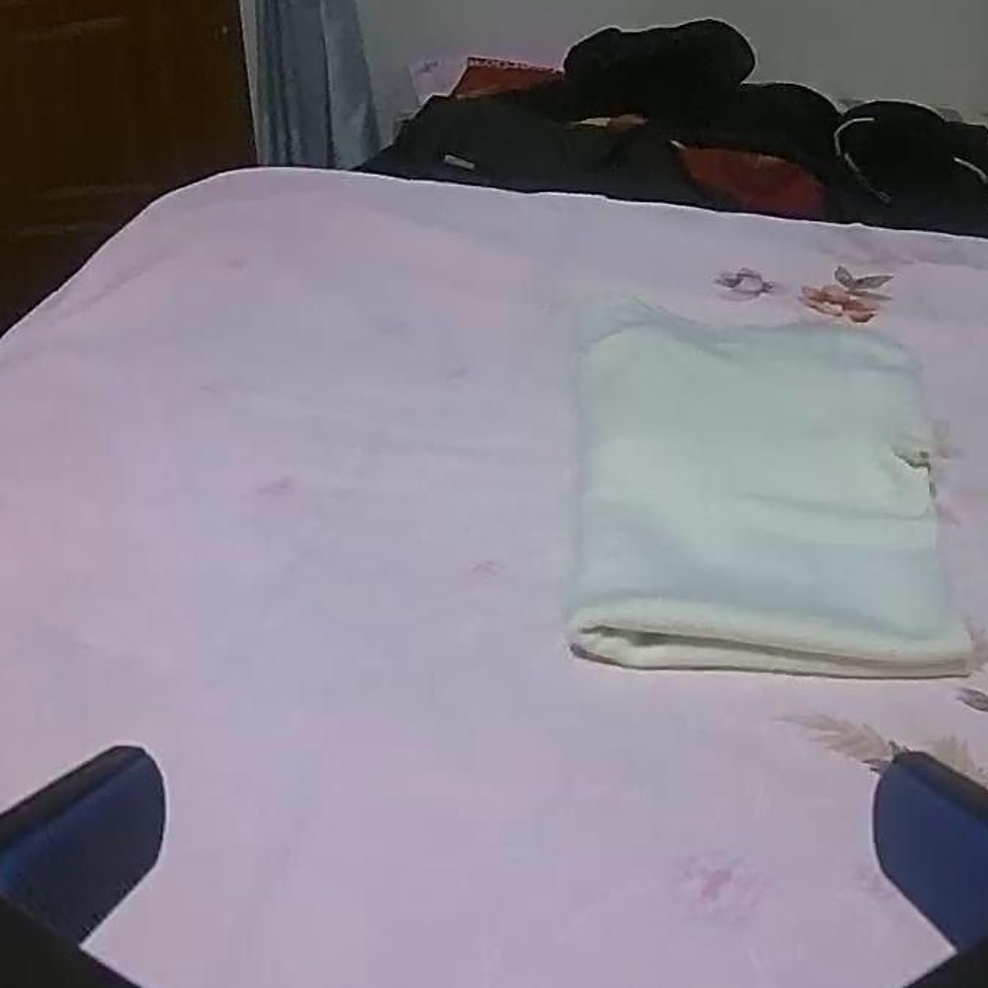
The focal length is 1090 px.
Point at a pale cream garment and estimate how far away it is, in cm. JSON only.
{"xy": [765, 488], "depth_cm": 51.0}
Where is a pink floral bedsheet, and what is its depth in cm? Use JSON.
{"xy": [289, 532], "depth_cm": 53.4}
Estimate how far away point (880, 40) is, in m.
2.077
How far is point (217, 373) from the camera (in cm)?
68.0
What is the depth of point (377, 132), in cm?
223.9
